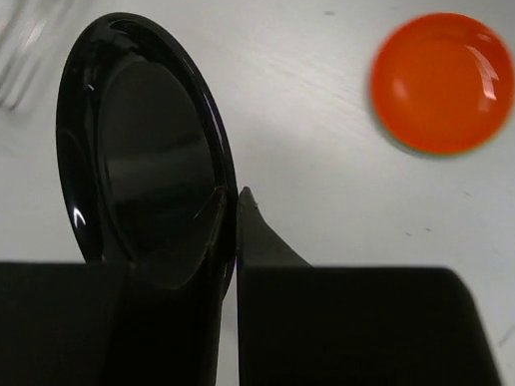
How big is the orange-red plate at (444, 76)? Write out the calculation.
Physical size ≈ 15.2 cm
Edges: (379, 115), (507, 51)
Size in pixels = √((507 − 379)² + (115 − 51)²) = 143 px
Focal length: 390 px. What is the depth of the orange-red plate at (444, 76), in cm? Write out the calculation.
Depth = focal length × physical size ÷ size in pixels = 390 × 15.2 ÷ 143 = 41.5 cm
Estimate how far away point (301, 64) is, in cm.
45.8
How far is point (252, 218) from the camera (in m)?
0.109
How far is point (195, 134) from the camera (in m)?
0.172
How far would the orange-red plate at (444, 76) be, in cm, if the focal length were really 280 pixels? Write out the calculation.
Depth = focal length × physical size ÷ size in pixels = 280 × 15.2 ÷ 143 = 29.8 cm
